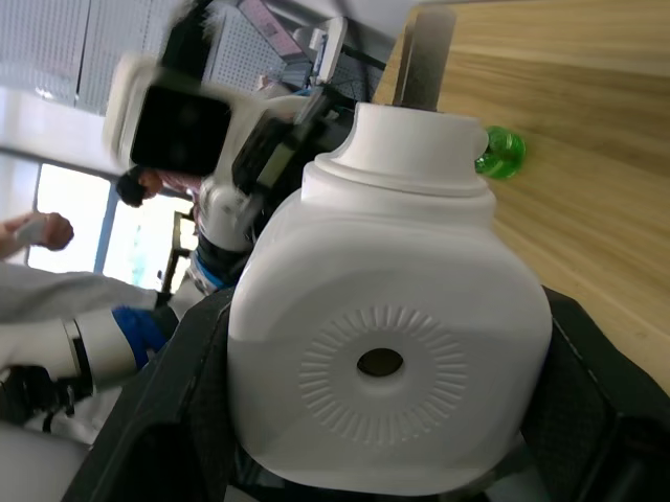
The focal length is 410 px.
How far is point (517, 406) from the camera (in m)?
0.076
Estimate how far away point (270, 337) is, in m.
0.069
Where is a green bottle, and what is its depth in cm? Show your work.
Pixel: (500, 161)
Edge pixels: (493, 178), (509, 132)
Apparent span = sqrt((509 - 493)^2 + (178 - 132)^2) = 49 px
Physical span ≈ 4.0 cm
Depth = focal length * physical span / apparent span = 410 * 4.0 / 49 = 33.5 cm
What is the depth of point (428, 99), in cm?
7.4
